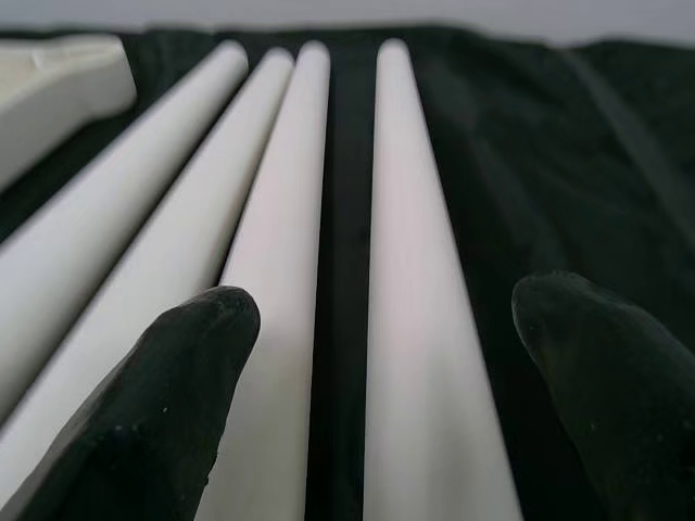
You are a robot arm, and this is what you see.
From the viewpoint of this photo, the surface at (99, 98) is 11.1 inches away.
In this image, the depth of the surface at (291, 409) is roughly 4.4 inches.
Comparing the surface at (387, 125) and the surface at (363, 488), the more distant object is the surface at (387, 125).
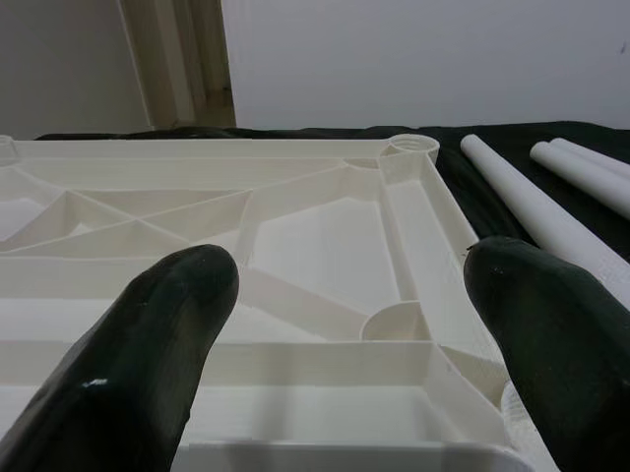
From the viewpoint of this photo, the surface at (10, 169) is 13.4 inches away.
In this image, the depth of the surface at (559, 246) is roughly 10.7 inches.
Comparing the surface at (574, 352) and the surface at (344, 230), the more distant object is the surface at (344, 230).
